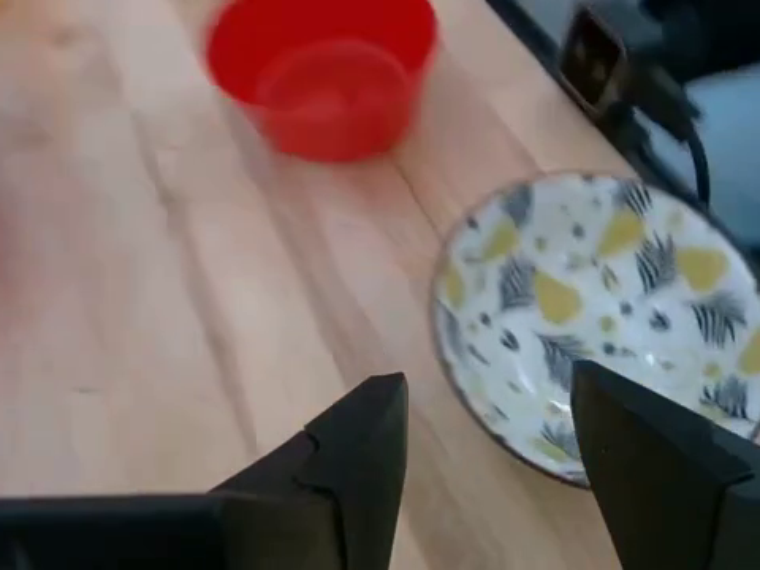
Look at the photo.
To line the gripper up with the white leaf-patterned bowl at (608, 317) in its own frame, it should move 6.4 centimetres to the right and 3.3 centimetres down.
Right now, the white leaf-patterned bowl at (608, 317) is 13.3 centimetres from the gripper tips.
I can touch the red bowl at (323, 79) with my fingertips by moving 7.9 centimetres to the left, 6.9 centimetres up and 23.2 centimetres forward.
